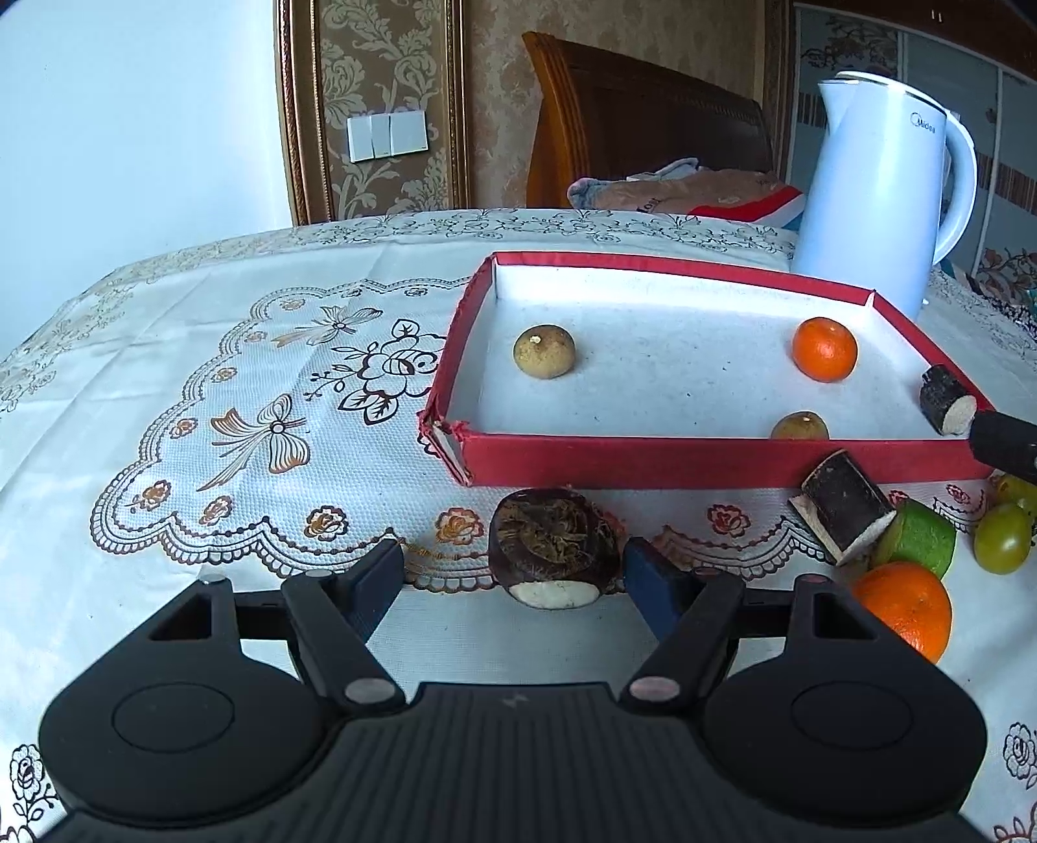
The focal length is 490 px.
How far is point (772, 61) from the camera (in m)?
1.858
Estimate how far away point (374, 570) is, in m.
0.119
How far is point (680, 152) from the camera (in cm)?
138.7
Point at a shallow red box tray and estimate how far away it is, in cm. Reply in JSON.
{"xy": [681, 464], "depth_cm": 17.6}
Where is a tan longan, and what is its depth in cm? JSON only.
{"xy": [543, 351], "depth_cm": 23.7}
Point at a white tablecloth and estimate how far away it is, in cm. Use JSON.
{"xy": [195, 403], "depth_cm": 24.3}
